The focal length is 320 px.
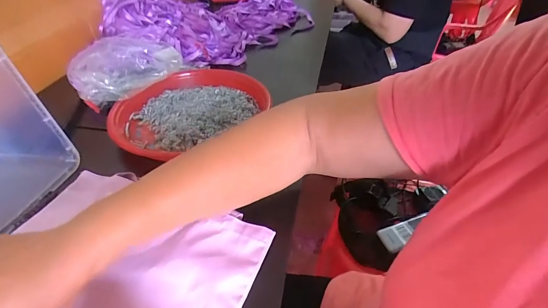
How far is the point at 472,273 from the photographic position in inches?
7.84

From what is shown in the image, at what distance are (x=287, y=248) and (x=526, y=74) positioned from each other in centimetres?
117.7

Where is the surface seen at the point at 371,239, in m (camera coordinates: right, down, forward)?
(0.192, 0.170, 0.622)

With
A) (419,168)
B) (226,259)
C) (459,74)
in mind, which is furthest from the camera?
(226,259)

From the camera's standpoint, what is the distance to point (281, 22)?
80.6 cm

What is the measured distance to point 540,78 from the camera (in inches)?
7.03

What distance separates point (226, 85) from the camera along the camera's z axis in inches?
22.70

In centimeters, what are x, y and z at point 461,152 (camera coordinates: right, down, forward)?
(13.6, -0.1, 22.7)

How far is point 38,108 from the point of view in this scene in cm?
38.6

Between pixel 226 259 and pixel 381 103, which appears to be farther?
pixel 226 259

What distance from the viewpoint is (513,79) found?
0.631 ft

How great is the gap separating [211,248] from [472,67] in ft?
0.887

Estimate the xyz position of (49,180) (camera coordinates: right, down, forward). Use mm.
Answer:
(-280, 33, 408)

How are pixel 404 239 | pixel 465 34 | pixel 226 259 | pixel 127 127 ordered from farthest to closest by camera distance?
pixel 465 34, pixel 404 239, pixel 127 127, pixel 226 259

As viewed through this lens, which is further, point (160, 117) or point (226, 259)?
point (160, 117)

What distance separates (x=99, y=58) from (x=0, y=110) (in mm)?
183

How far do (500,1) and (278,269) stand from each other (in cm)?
174.0

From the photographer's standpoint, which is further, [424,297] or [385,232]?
[385,232]

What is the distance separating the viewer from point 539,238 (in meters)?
0.171

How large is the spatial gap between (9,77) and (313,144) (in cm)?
34.0

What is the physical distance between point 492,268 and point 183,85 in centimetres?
52.0

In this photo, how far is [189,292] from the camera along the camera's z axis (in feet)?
0.936

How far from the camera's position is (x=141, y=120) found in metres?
0.504
